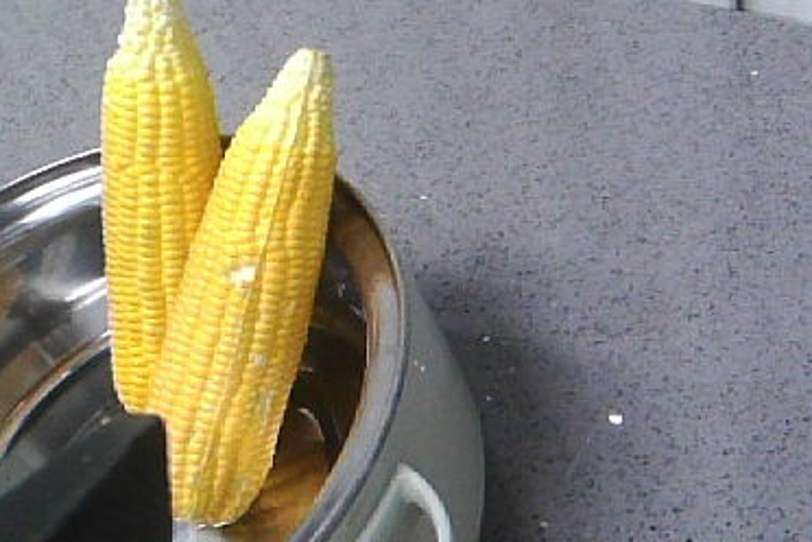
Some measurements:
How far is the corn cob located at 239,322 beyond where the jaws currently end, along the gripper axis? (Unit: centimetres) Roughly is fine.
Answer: Roughly 24 cm.
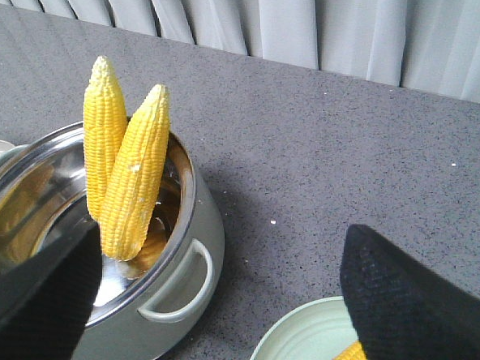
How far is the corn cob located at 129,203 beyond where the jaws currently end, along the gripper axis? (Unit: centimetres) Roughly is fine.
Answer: Roughly 24 cm.
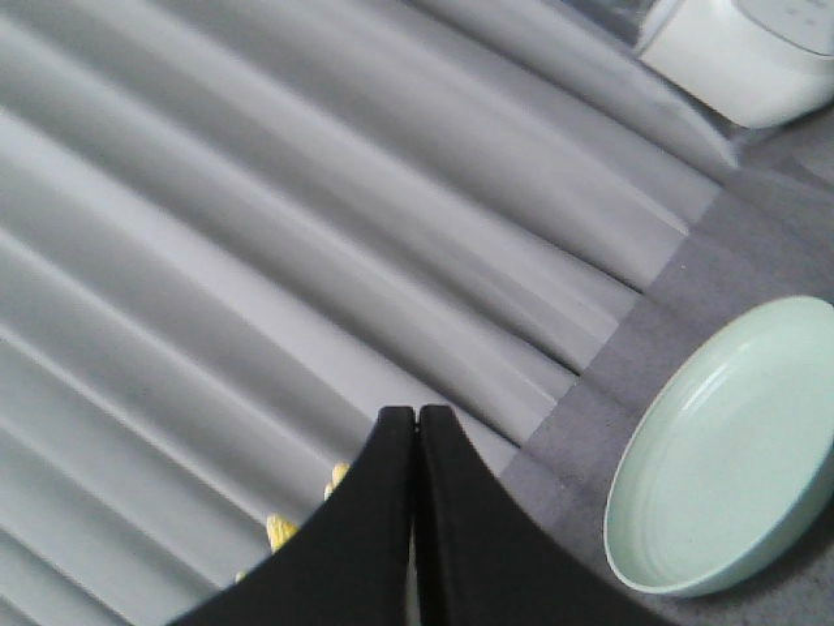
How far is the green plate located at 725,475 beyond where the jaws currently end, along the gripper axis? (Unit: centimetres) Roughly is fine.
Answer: Roughly 19 cm.
